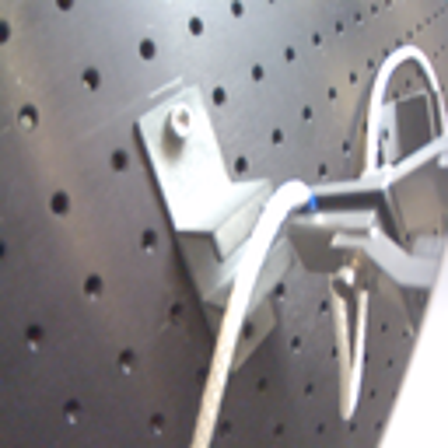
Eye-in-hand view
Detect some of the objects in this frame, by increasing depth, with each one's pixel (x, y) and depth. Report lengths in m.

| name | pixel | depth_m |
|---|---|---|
| silver metal bracket | [211, 215] | 0.130 |
| metal screw | [180, 124] | 0.137 |
| white cable | [372, 145] | 0.201 |
| silver metal bracket | [407, 124] | 0.230 |

